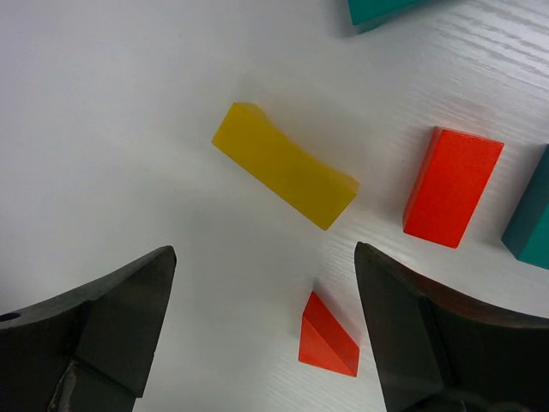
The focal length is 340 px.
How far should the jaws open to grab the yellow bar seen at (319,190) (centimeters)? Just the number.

2.5

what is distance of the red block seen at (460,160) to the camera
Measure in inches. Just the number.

5.6

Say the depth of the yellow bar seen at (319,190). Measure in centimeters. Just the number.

16.5

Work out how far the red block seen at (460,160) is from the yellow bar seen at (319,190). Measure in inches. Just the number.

2.4

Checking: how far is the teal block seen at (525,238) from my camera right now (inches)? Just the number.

5.7

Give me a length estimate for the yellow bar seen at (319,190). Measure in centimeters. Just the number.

7.4

